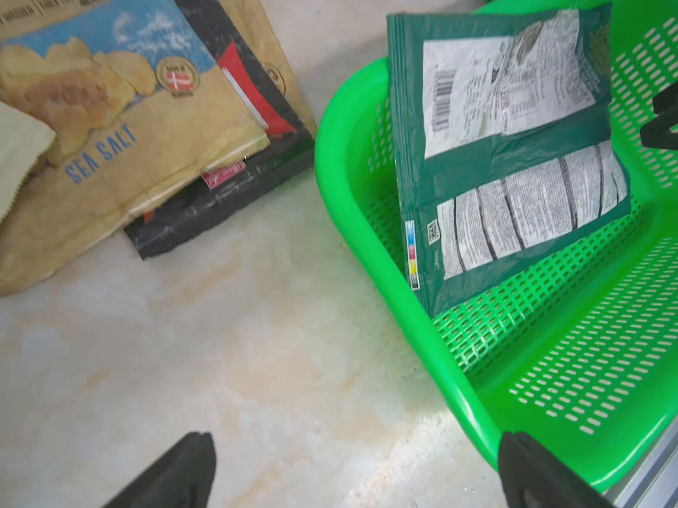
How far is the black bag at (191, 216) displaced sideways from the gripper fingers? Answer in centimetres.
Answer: The horizontal offset in the image from the tool tip to the black bag at (191, 216) is 11.5 centimetres left.
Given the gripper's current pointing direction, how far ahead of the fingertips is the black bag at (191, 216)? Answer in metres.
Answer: The approach depth from the fingertips to the black bag at (191, 216) is about 0.158 metres.
